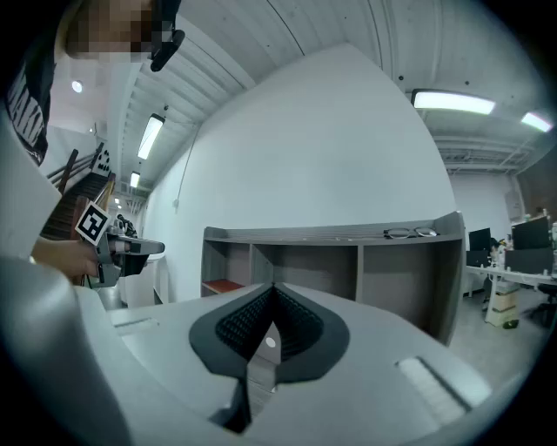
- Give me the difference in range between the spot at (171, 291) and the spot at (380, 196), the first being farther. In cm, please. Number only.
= 70.8
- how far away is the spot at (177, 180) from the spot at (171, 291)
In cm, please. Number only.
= 134.4
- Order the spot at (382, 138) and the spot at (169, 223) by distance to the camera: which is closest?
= spot at (382, 138)
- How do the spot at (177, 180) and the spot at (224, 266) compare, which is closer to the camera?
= spot at (224, 266)
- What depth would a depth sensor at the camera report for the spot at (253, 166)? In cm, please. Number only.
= 66.5
